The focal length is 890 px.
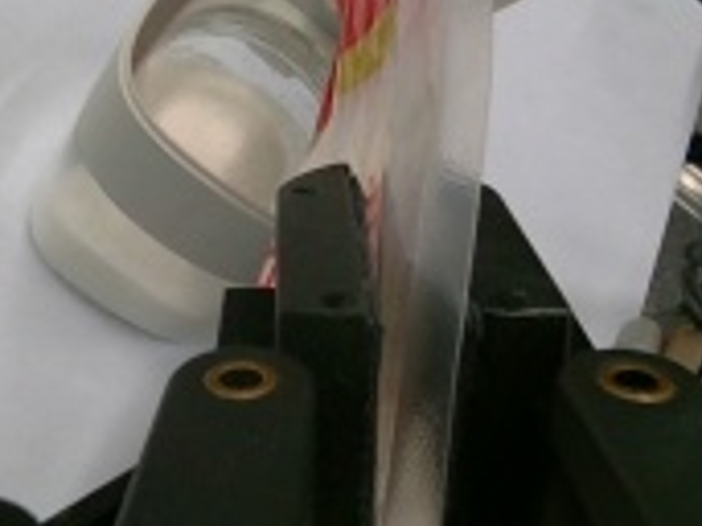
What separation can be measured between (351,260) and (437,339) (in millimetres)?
12

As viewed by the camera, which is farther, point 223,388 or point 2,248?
point 2,248

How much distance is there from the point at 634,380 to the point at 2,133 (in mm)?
246

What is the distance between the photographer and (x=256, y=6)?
235mm

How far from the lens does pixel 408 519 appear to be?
0.285 ft

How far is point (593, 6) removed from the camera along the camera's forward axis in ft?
1.449

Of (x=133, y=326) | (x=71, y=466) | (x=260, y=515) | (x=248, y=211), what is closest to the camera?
(x=260, y=515)

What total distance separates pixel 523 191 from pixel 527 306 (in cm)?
30.6

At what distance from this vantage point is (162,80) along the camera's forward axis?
0.749 feet

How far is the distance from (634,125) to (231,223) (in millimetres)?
286

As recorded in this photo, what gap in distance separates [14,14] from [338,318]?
25.4cm

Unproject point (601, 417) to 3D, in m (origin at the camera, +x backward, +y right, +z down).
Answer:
(-0.072, 0.019, 0.012)

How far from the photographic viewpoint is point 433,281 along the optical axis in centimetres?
8.7

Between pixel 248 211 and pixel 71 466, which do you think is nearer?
pixel 248 211

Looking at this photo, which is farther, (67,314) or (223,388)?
(67,314)

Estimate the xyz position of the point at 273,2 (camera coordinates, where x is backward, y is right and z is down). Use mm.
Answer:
(-235, -21, -70)

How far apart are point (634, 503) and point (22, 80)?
26.8 cm

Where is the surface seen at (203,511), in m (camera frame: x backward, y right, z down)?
(-0.061, -0.010, 0.017)

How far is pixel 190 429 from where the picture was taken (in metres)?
0.069

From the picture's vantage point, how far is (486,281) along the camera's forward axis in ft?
0.289

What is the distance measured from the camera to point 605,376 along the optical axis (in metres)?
0.077

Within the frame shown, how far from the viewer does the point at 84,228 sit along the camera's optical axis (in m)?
0.237

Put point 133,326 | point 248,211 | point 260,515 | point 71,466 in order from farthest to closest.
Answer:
point 133,326
point 71,466
point 248,211
point 260,515
